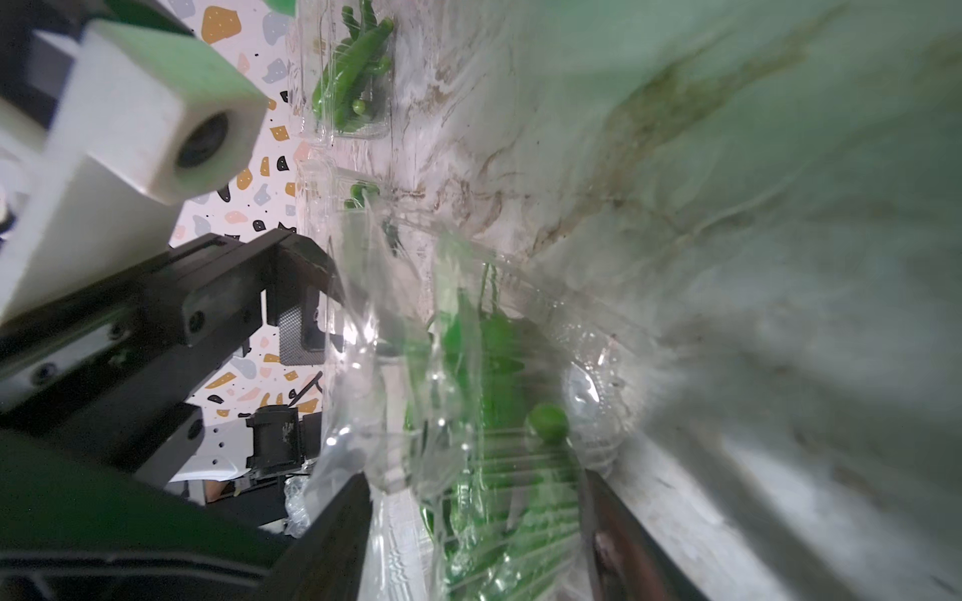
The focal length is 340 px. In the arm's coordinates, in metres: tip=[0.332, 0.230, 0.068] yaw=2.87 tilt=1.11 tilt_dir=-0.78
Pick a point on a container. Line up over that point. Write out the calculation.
Container: pixel (322, 115)
Going straight down, the gripper lands at: (476, 490)
Gap right in the picture ≈ -0.289 m
Gap up in the picture ≈ 0.215 m
Picture right, in the arm's axes = (cos(yaw), sin(yaw)) = (cos(2.87), sin(2.87)) = (-0.963, 0.268)
Picture up, in the arm's axes = (-sin(yaw), cos(yaw)) = (-0.268, -0.963)
Move = gap right * picture right + gap up * picture up = -0.289 * (-0.963, 0.268) + 0.215 * (-0.268, -0.963) = (0.221, -0.284) m
Target = tip + move = (0.332, 0.230) + (0.221, -0.284) = (0.553, -0.054) m
Length of the move = sqrt(0.221^2 + (-0.284)^2) = 0.360 m
Lined up already (within 0.02 m)? 0.360 >= 0.02, so no
